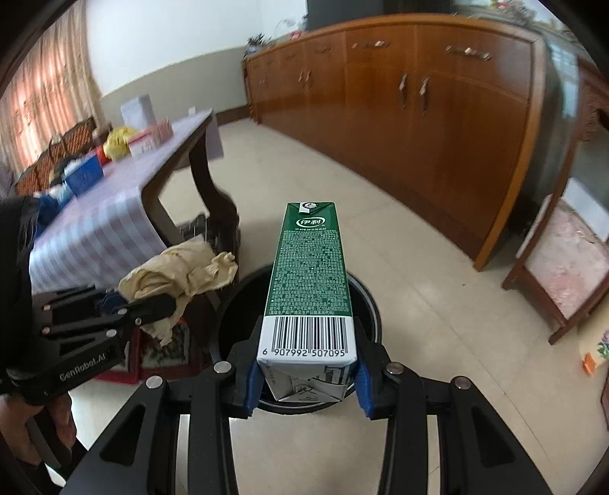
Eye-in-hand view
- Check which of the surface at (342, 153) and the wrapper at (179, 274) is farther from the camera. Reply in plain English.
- For the surface at (342, 153) versus the wrapper at (179, 274), the deeper object is the surface at (342, 153).
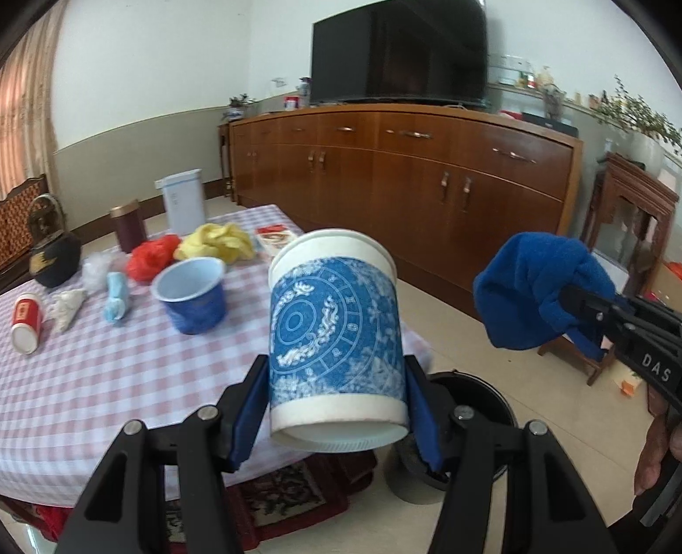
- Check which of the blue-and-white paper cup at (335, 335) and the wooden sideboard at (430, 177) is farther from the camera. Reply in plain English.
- For the blue-and-white paper cup at (335, 335) versus the wooden sideboard at (430, 177), the deeper object is the wooden sideboard.
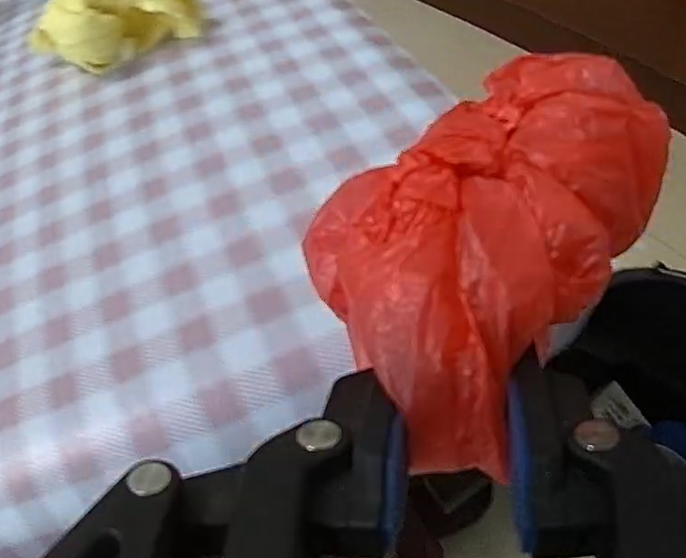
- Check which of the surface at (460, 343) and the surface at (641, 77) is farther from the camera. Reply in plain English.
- For the surface at (460, 343) versus the surface at (641, 77), the deeper object is the surface at (641, 77).
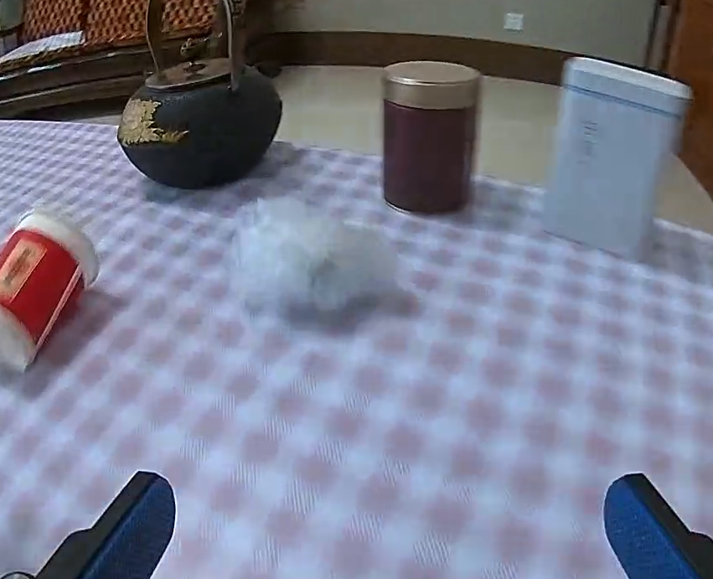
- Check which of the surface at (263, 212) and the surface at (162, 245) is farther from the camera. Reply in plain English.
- For the surface at (263, 212) versus the surface at (162, 245), the deeper object is the surface at (162, 245).
